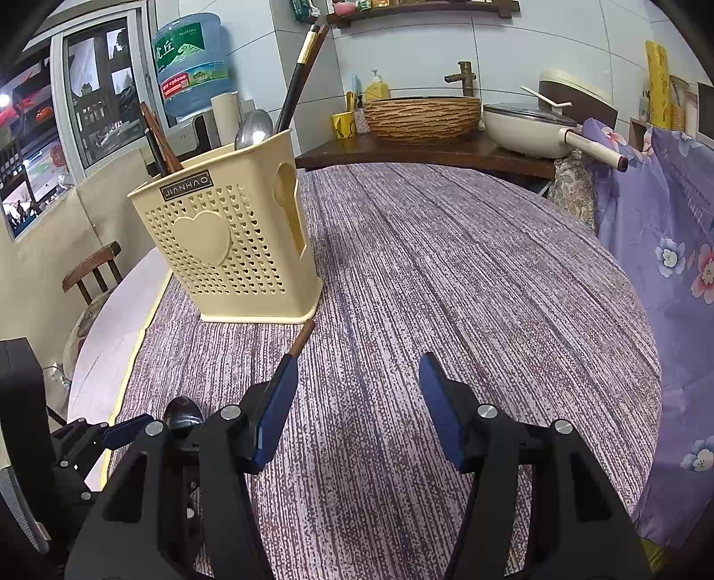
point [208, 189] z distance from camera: 15.7 centimeters
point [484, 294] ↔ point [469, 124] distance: 66.8 centimeters
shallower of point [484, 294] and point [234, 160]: point [234, 160]
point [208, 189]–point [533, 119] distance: 68.9 centimeters
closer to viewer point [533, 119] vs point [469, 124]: point [533, 119]
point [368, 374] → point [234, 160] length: 17.0 centimeters
